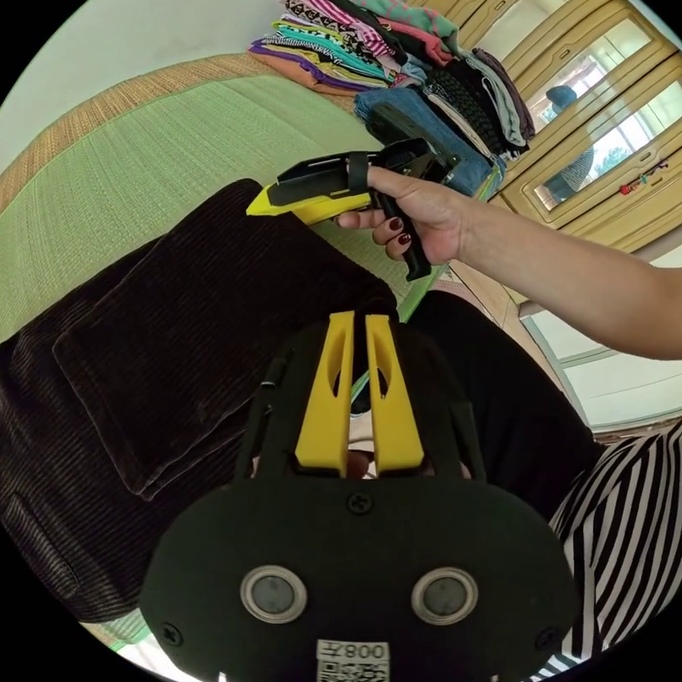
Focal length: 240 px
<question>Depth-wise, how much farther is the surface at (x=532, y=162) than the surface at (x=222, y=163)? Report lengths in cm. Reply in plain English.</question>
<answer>Close to 62.1 cm.</answer>
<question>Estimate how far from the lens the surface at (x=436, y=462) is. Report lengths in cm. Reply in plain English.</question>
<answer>It's roughly 6.2 cm from the lens.</answer>
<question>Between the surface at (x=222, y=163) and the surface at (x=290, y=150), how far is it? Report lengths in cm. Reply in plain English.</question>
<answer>That's roughly 15.9 cm.</answer>
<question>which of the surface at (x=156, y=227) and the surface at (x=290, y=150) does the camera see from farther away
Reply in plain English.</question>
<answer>Probably the surface at (x=290, y=150).</answer>
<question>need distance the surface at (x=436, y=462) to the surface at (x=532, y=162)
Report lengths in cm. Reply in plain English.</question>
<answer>Close to 196.0 cm.</answer>
